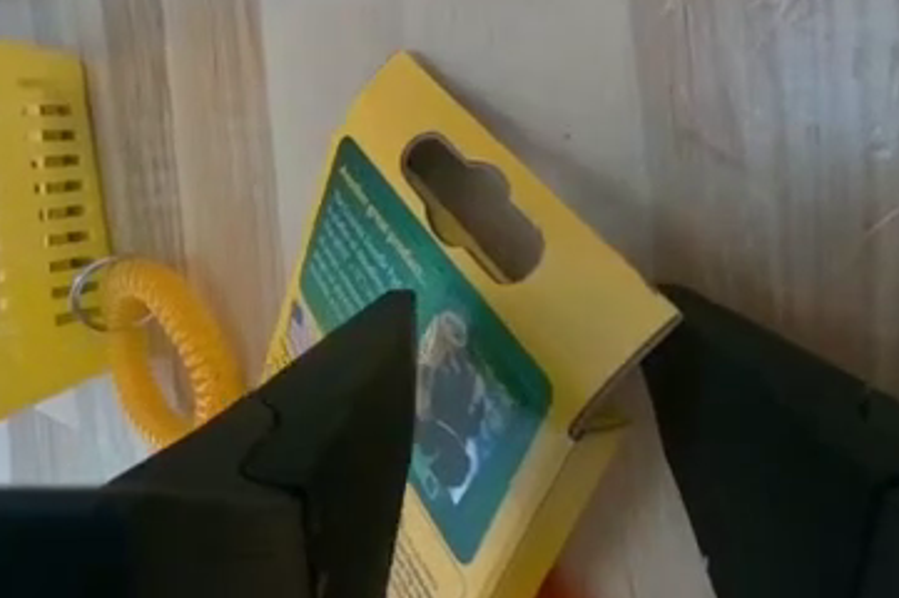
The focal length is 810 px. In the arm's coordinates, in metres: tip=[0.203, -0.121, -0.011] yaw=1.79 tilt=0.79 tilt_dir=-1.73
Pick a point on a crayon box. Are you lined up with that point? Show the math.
Crayon box: at (454, 379)
Where the gripper would land if it went straight down: (545, 323)
Error right in the picture: about -0.002 m
Error up in the picture: about -0.005 m
Picture right, in the arm's axes = (cos(yaw), sin(yaw)) = (cos(1.79), sin(1.79)) = (-0.217, 0.976)
Picture up, in the arm's axes = (-sin(yaw), cos(yaw)) = (-0.976, -0.217)
Move = error right * picture right + error up * picture up = -0.002 * (-0.217, 0.976) + (-0.005) * (-0.976, -0.217) = (0.005, -0.001) m
Target = tip + move = (0.203, -0.121) + (0.005, -0.001) = (0.208, -0.122) m
Distance to move = sqrt(0.005^2 + (-0.001)^2) = 0.005 m
Lined up (within 0.02 m)? 0.005 < 0.02, so yes
